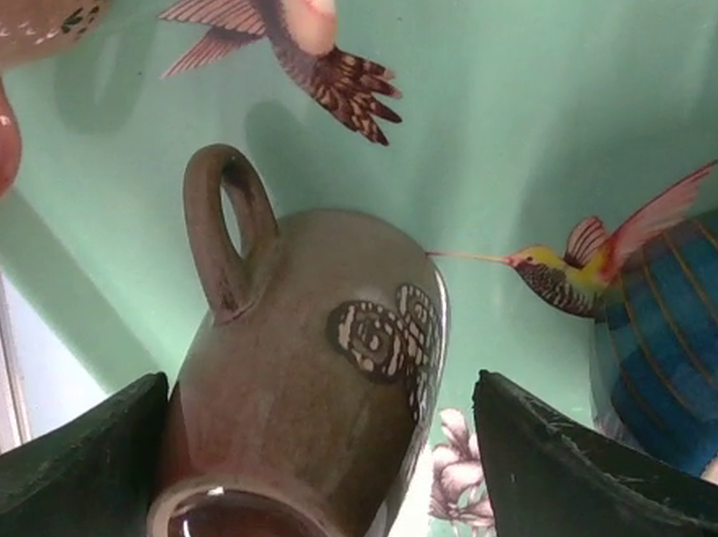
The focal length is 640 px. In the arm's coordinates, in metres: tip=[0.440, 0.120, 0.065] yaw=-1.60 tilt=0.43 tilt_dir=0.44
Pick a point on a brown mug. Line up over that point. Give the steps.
Brown mug: pixel (300, 409)
Spot straight below the gripper: (321, 384)
Gap right in the image ≈ 0.003 m
Gap up in the image ≈ 0.015 m (as if seen from straight overhead; perspective puts the point's pixel below the landing spot)
Image right, in the arm's axes = (cos(yaw), sin(yaw)) = (cos(-1.60), sin(-1.60)) = (-0.029, -1.000)
Image up, in the arm's axes = (-sin(yaw), cos(yaw)) = (1.000, -0.029)
Move = gap right × image right + gap up × image up = 0.003 × (-0.029, -1.000) + 0.015 × (1.000, -0.029) = (0.015, -0.003) m
New position = tip + move = (0.440, 0.120) + (0.015, -0.003) = (0.455, 0.117) m
Distance to move = √(0.015² + (-0.003)²) = 0.015 m
Already lined up (within 0.02 m)? 0.015 < 0.02, so yes
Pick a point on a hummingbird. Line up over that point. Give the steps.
Hummingbird: pixel (279, 2)
Spot straight below the gripper: (321, 384)
Gap right in the image ≈ -0.017 m
Gap up in the image ≈ 0.079 m
Image right, in the arm's axes = (cos(yaw), sin(yaw)) = (cos(-1.60), sin(-1.60)) = (-0.029, -1.000)
Image up, in the arm's axes = (-sin(yaw), cos(yaw)) = (1.000, -0.029)
Move = gap right × image right + gap up × image up = -0.017 × (-0.029, -1.000) + 0.079 × (1.000, -0.029) = (0.079, 0.015) m
New position = tip + move = (0.440, 0.120) + (0.079, 0.015) = (0.519, 0.135) m
Distance to move = √(0.079² + 0.015²) = 0.080 m
Already lined up (within 0.02 m)? 0.080 ≥ 0.02, so no
